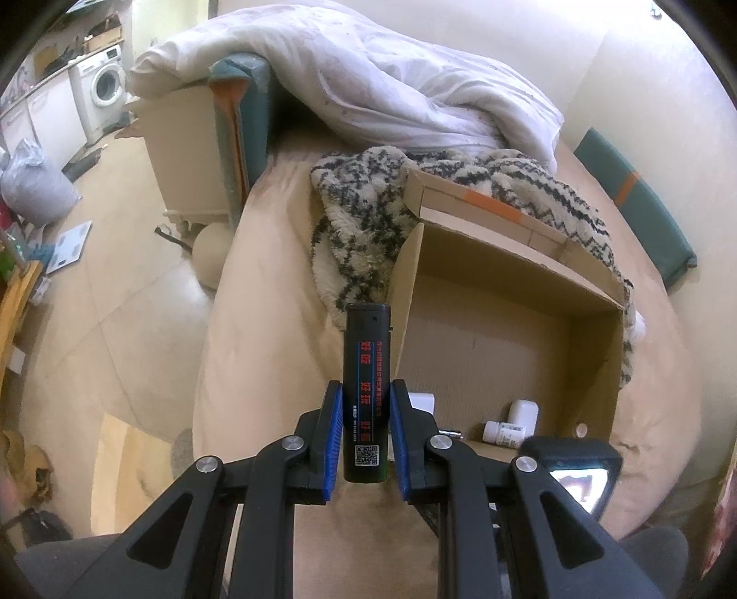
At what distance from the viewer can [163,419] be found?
0.601 metres

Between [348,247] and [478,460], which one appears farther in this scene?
[348,247]

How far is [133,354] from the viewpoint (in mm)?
656

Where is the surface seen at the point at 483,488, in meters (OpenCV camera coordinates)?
(0.030, 0.044, 0.057)

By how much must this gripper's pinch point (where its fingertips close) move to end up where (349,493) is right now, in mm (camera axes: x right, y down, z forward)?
(-15, 138, 103)

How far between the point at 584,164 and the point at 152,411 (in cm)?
210.9

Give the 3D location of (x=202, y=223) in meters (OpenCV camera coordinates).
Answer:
(-0.545, -0.304, 0.807)

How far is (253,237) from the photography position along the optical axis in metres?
0.369

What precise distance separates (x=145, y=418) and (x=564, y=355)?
3.181ft

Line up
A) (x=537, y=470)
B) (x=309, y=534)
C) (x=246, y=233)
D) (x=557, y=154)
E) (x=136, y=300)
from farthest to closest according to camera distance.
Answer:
(x=557, y=154)
(x=136, y=300)
(x=246, y=233)
(x=309, y=534)
(x=537, y=470)

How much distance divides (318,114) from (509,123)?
45.5 cm

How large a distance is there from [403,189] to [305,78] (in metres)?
0.238

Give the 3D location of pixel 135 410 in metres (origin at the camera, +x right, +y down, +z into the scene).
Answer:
(-0.666, 0.280, 0.587)

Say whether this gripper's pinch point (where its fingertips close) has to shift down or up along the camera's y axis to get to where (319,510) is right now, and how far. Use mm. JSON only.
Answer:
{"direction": "down", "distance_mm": 151}

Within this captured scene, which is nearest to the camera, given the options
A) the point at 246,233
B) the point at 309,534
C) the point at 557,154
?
the point at 309,534

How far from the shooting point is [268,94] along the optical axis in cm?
32.7

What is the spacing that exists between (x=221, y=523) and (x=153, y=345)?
2.888 ft

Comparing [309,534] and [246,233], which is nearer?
[309,534]

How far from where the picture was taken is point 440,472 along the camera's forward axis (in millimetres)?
70

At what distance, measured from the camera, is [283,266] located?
1.133 ft

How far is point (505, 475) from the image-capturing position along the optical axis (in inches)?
2.59

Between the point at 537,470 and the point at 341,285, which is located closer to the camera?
the point at 537,470

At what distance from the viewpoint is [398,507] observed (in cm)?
23.3

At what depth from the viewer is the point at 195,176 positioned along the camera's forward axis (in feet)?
2.048

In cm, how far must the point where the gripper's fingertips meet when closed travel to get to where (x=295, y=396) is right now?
16.5

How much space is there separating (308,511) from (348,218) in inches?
12.47

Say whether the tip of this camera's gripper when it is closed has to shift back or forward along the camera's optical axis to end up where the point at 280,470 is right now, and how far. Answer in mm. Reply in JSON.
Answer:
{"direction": "back", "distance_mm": 65}
